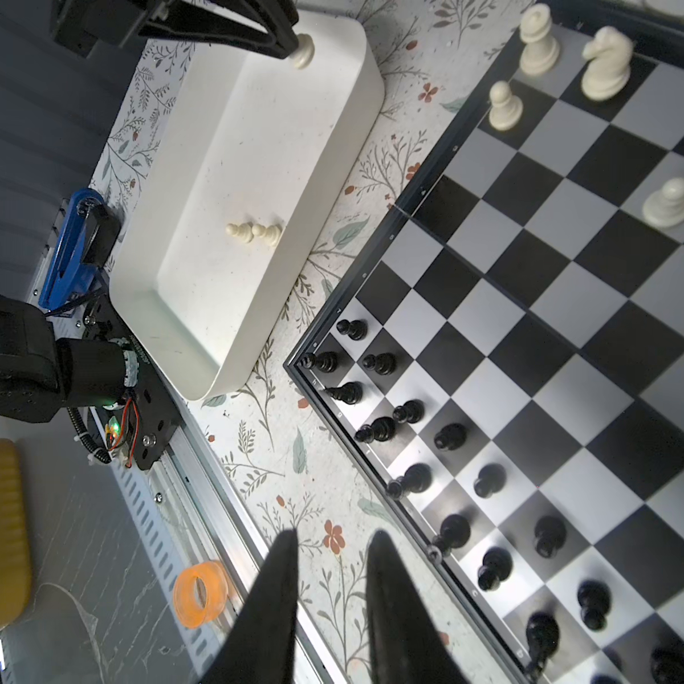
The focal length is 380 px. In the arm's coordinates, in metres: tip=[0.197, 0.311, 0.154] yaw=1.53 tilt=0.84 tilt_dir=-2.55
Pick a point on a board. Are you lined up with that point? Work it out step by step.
Board: pixel (681, 411)
Going straight down, the gripper lands at: (463, 476)
Offset right in the picture ≈ 0.088 m
Offset up in the picture ≈ 0.031 m
Picture right, in the arm's axes = (cos(yaw), sin(yaw)) = (cos(1.53), sin(1.53)) = (0.041, 0.999)
Picture up, in the arm's axes = (-sin(yaw), cos(yaw)) = (-0.999, 0.041)
Move = offset right × picture right + offset up × picture up = 0.088 × (0.041, 0.999) + 0.031 × (-0.999, 0.041) = (-0.027, 0.089) m
New position = tip + move = (0.197, 0.311) + (-0.027, 0.089) = (0.170, 0.400) m
Distance to move = √((-0.027)² + 0.089²) = 0.093 m
Lined up (within 0.02 m)? 0.093 ≥ 0.02, so no
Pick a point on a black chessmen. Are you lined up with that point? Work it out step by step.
Black chessmen: pixel (594, 597)
Going straight down, the gripper lands at: (463, 476)
Offset right in the picture ≈ 0.052 m
Offset up in the picture ≈ -0.040 m
Picture right, in the arm's axes = (cos(yaw), sin(yaw)) = (cos(1.53), sin(1.53)) = (0.041, 0.999)
Picture up, in the arm's axes = (-sin(yaw), cos(yaw)) = (-0.999, 0.041)
Move = offset right × picture right + offset up × picture up = 0.052 × (0.041, 0.999) + (-0.040) × (-0.999, 0.041) = (0.042, 0.050) m
New position = tip + move = (0.197, 0.311) + (0.042, 0.050) = (0.239, 0.361) m
Distance to move = √(0.042² + 0.050²) = 0.065 m
Lined up (within 0.02 m)? 0.065 ≥ 0.02, so no
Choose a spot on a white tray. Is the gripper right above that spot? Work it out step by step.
White tray: pixel (267, 126)
Going straight down, the gripper lands at: (463, 476)
Offset right in the picture ≈ -0.150 m
Offset up in the picture ≈ 0.252 m
Picture right, in the arm's axes = (cos(yaw), sin(yaw)) = (cos(1.53), sin(1.53)) = (0.041, 0.999)
Picture up, in the arm's axes = (-sin(yaw), cos(yaw)) = (-0.999, 0.041)
Move = offset right × picture right + offset up × picture up = -0.150 × (0.041, 0.999) + 0.252 × (-0.999, 0.041) = (-0.258, -0.140) m
New position = tip + move = (0.197, 0.311) + (-0.258, -0.140) = (-0.061, 0.171) m
Distance to move = √((-0.258)² + (-0.140)²) = 0.294 m
Lined up (within 0.02 m)? 0.294 ≥ 0.02, so no
